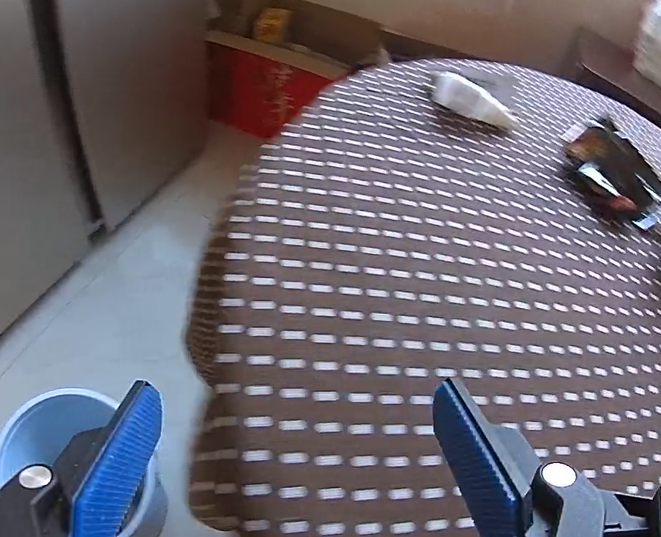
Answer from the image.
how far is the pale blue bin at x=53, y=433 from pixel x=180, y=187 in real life 80.4 cm
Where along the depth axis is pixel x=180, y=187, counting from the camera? 122.0 cm
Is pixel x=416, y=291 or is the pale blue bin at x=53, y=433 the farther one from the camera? The pale blue bin at x=53, y=433
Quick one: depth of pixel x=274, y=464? 15.3 cm
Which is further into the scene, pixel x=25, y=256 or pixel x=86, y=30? Pixel x=25, y=256
